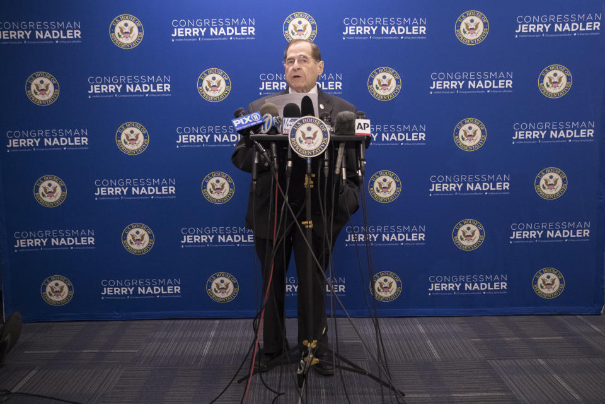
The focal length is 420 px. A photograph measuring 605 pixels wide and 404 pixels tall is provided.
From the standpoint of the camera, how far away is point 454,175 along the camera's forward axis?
2.88 meters

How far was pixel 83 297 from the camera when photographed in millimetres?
2926

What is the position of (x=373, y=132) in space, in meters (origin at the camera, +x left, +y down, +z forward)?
(-0.48, -0.47, 2.84)

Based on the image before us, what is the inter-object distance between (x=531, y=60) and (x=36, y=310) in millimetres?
3773

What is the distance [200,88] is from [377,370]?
2.05 metres

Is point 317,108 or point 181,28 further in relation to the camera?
point 181,28

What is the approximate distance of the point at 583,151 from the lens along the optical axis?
2850 millimetres

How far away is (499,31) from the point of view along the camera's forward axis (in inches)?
109

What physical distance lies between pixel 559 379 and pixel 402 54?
2.08 m

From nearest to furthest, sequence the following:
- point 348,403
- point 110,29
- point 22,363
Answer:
1. point 348,403
2. point 22,363
3. point 110,29

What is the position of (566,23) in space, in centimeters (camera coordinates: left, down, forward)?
(-173, -117, 276)

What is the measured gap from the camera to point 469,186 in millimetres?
2883

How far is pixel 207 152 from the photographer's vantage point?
2854 mm

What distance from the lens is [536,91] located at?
281 centimetres

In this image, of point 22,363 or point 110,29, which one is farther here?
point 110,29

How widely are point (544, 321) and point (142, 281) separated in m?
2.75

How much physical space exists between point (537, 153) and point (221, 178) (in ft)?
7.05

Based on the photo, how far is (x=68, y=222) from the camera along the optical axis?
2883mm

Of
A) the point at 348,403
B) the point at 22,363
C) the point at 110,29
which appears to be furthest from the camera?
the point at 110,29

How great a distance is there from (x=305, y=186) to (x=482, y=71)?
1.84 metres

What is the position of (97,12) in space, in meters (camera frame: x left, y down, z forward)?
(1.33, -1.23, 2.74)

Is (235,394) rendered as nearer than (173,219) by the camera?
Yes

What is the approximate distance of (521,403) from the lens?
1926 mm
